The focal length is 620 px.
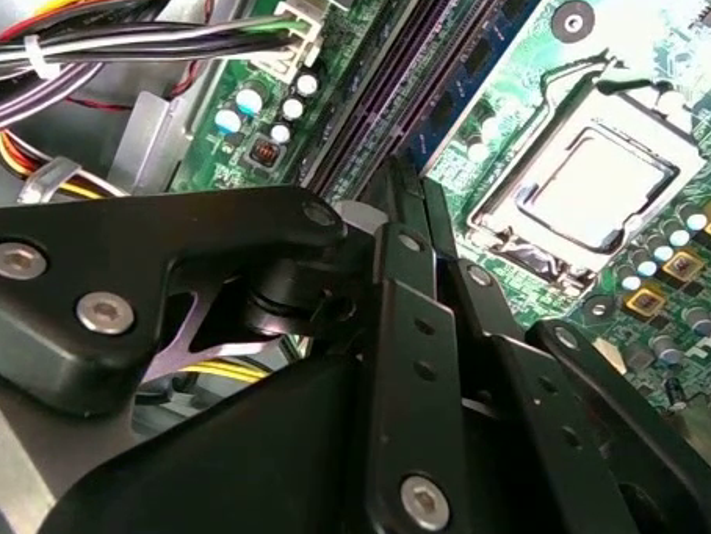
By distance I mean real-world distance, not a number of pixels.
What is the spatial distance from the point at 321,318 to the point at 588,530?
0.189 feet

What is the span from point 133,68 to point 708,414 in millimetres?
258

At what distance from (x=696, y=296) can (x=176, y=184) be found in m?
0.190

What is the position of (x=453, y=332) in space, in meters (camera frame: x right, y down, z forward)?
(0.016, 0.010, 0.099)

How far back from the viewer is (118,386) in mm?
71

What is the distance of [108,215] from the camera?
88 millimetres

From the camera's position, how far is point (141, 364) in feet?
0.235

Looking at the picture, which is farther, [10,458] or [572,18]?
[572,18]

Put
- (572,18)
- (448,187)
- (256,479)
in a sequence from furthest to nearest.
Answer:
(448,187) → (572,18) → (256,479)

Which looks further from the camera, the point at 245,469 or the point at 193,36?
the point at 193,36

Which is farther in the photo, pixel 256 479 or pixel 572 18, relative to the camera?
pixel 572 18

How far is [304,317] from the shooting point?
0.116m

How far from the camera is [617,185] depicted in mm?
193

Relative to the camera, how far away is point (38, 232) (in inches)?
3.10

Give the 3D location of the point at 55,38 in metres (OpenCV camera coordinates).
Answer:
(-0.063, -0.048, 0.129)

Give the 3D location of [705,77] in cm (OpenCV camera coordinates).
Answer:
(10.2, -5.5, 17.6)

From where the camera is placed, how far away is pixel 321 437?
7.6cm

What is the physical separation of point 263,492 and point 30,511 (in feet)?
0.080

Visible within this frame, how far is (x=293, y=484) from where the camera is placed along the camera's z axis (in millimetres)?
69

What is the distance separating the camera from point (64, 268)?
0.076 meters

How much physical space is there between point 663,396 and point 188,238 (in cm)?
22.8

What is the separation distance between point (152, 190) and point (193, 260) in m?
0.140

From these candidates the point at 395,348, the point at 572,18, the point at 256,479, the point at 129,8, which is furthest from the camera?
the point at 572,18
